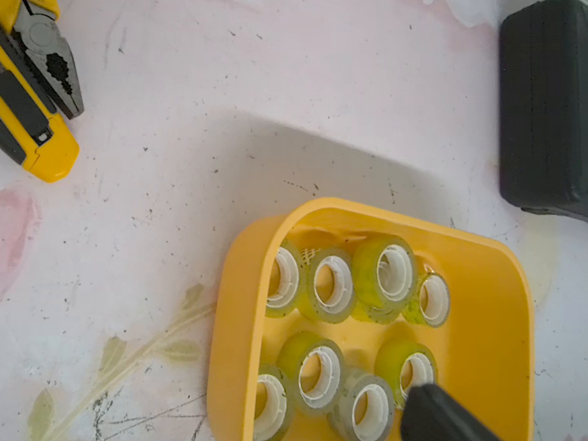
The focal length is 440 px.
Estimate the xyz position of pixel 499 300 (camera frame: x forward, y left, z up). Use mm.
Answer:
(390, -151, -53)

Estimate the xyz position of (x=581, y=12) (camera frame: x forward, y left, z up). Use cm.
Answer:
(46.0, -26.1, 18.5)

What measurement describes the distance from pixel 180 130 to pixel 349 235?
0.476ft

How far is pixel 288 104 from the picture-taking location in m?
0.325

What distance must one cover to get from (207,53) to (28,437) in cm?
23.4

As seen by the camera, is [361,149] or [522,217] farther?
[522,217]

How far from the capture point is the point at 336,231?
0.334 m

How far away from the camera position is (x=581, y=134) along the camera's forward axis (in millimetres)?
447

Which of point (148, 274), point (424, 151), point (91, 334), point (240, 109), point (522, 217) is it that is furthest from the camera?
point (522, 217)

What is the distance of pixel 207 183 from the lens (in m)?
0.282

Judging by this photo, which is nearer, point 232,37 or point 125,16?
point 125,16

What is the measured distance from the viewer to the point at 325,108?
347 millimetres

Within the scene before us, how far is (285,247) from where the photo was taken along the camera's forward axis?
30.0 centimetres

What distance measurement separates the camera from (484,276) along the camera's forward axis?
389 mm

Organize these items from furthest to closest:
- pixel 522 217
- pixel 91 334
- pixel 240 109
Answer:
pixel 522 217, pixel 240 109, pixel 91 334

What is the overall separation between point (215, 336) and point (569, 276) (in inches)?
17.36

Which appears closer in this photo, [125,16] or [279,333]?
[125,16]

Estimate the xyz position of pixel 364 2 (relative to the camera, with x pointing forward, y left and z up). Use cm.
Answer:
(37.7, -5.8, 17.4)

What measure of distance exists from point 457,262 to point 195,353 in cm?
21.8

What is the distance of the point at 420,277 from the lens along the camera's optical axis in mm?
382

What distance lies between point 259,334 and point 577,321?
45.9 centimetres

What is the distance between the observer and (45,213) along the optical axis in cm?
21.9

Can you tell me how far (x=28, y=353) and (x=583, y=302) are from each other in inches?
22.49
